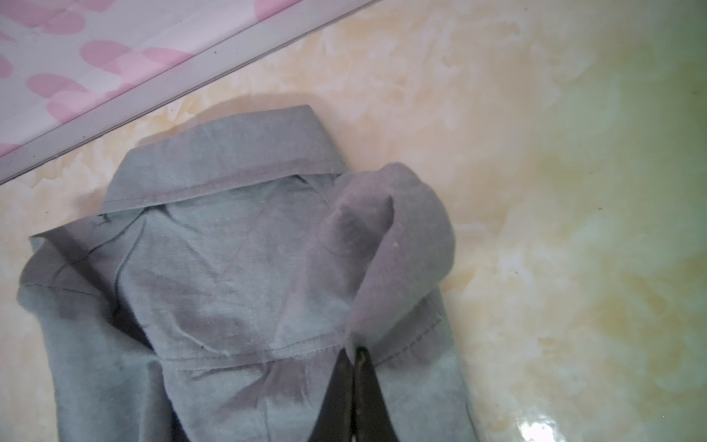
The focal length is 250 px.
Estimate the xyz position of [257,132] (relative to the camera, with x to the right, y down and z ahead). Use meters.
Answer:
(-0.053, -0.047, 0.139)

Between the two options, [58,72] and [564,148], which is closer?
[564,148]

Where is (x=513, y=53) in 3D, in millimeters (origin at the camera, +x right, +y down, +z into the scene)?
(79, -77, 120)

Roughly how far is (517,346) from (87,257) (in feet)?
0.850

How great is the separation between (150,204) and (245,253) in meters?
0.065

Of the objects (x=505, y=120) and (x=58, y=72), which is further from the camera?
(x=58, y=72)

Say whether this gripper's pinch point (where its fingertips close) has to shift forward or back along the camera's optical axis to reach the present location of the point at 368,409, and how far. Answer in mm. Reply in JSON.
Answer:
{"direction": "back", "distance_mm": 30}

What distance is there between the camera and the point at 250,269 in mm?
139

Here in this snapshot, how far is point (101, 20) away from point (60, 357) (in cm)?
18.0

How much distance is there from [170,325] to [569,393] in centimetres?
21.1

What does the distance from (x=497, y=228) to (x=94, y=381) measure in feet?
0.761

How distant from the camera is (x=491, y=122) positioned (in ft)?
0.403

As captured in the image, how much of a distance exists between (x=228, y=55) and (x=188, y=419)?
0.209m

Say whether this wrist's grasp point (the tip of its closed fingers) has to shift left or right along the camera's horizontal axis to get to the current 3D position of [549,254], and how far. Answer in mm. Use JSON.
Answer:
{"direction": "right", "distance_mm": 97}

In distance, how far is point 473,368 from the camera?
5.02 inches

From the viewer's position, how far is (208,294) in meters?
0.144

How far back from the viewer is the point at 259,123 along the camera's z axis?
139 millimetres

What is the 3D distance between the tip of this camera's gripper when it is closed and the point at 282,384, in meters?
0.060

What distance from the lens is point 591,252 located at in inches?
4.53

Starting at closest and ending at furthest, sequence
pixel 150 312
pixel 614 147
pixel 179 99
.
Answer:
pixel 614 147 → pixel 150 312 → pixel 179 99

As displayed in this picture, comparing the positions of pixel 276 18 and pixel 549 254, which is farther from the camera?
pixel 276 18

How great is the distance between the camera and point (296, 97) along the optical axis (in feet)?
0.476

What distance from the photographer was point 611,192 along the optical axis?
11.3 centimetres

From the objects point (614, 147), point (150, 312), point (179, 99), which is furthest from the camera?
point (179, 99)

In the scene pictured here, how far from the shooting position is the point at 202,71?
0.552 ft

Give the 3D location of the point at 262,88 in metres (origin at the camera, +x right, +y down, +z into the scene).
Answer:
(-0.054, -0.076, 0.150)

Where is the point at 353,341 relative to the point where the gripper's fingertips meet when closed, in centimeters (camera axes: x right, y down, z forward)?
(0.2, -0.7, 0.2)
